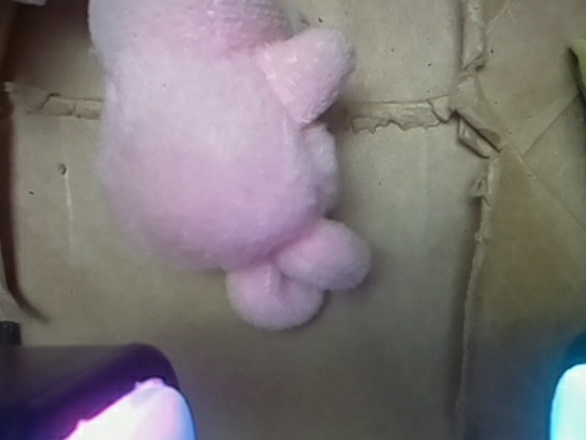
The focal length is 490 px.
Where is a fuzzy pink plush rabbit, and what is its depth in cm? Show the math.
Location: (207, 162)
Edge pixels: (105, 95), (347, 75)
Apparent size = √((347 - 105)² + (95 - 75)²) = 243 px
Physical size ≈ 4.0 cm
Distance = focal length · physical size / apparent size = 490 · 4.0 / 243 = 8.1 cm
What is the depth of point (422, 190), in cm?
11.4
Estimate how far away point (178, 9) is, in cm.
7.5
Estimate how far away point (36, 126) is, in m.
0.106
